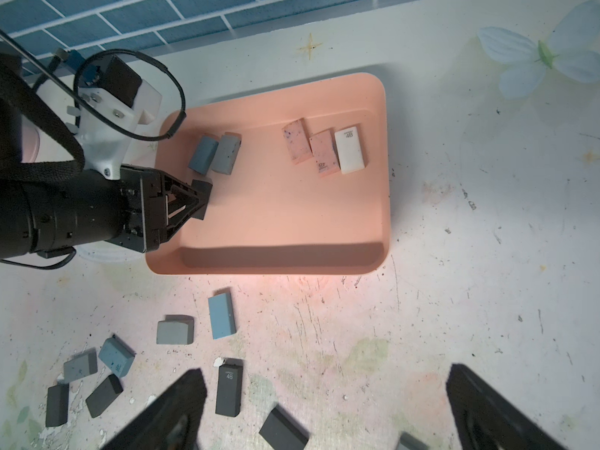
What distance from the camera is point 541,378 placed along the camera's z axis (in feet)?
0.63

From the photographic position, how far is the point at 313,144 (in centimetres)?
29.7

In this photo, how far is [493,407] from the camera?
6.5cm

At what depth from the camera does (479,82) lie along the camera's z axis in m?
0.26

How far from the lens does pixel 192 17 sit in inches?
16.09

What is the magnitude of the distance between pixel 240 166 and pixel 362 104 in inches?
6.50

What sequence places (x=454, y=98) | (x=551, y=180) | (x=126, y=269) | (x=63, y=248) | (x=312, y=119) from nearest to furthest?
(x=63, y=248)
(x=551, y=180)
(x=454, y=98)
(x=312, y=119)
(x=126, y=269)

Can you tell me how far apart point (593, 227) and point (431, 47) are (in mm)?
231

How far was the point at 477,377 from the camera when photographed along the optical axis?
7.8cm

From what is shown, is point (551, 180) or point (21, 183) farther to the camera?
point (551, 180)

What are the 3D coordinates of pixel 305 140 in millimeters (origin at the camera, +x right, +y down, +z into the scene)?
(9, -92, 303)

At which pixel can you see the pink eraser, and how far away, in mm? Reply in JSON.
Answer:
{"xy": [324, 153], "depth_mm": 291}

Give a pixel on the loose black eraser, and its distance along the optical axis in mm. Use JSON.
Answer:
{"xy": [228, 390], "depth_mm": 275}

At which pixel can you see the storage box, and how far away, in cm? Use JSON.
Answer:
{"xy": [384, 188], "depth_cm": 25.5}

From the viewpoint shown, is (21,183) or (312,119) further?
(312,119)

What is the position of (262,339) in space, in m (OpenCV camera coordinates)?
(-0.040, 0.119, 0.281)

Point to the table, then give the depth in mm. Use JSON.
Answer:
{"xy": [502, 272], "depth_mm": 217}

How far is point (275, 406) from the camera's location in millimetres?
263

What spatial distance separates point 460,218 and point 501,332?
0.10 metres

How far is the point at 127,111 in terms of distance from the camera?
0.675ft

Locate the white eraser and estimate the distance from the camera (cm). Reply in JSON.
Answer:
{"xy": [350, 150], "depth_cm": 28.0}

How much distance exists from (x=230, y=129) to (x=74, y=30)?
13.24 inches
